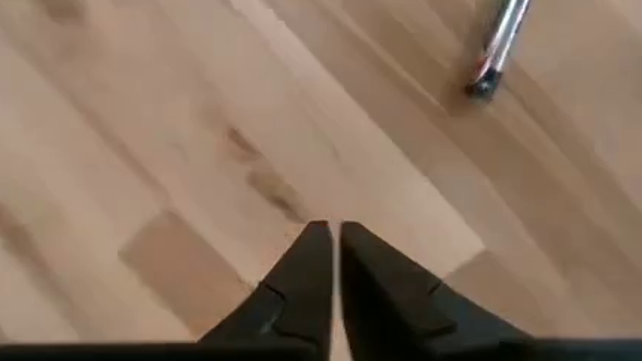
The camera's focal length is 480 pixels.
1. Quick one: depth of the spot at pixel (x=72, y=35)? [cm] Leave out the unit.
19.8
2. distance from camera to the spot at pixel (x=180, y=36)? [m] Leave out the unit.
0.191
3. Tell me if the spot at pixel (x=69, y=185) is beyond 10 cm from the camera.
Yes
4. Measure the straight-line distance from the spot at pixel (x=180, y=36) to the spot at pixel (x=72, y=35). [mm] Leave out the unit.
50
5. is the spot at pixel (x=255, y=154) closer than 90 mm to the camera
No
